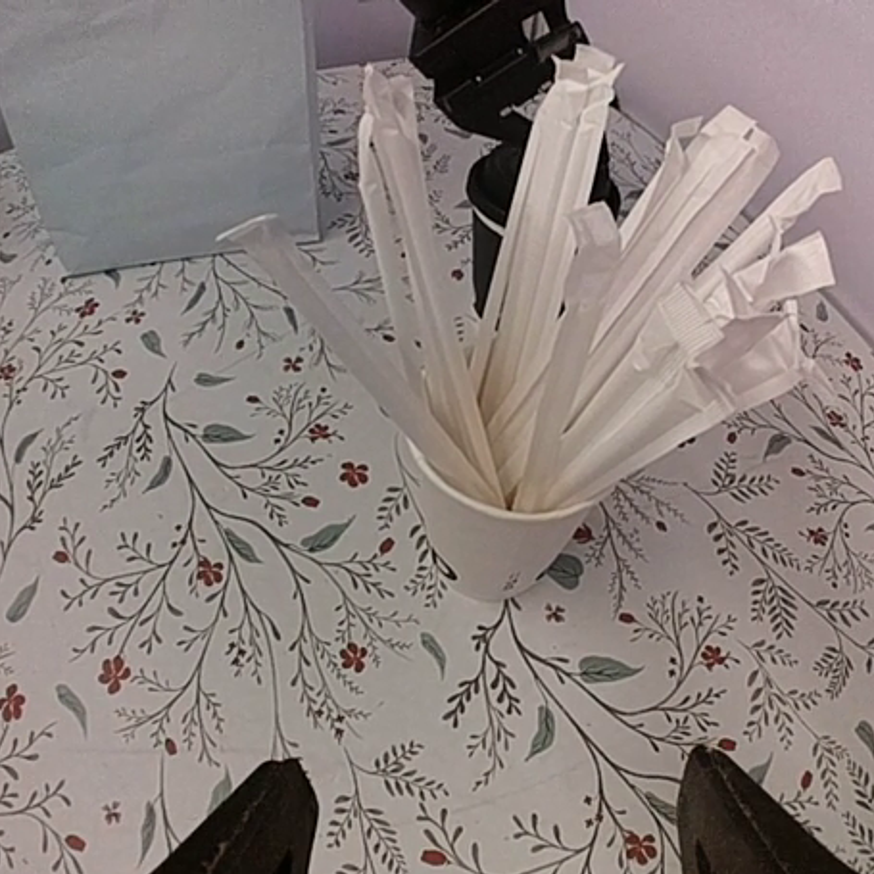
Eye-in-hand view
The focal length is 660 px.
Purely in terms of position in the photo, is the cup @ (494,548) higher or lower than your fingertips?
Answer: Higher.
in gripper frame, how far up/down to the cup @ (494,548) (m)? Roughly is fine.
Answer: 0.05 m down.
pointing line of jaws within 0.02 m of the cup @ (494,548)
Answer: No.
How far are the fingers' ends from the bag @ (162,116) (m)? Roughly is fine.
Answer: 0.43 m.
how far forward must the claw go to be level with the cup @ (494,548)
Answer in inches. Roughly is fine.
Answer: 6 in.
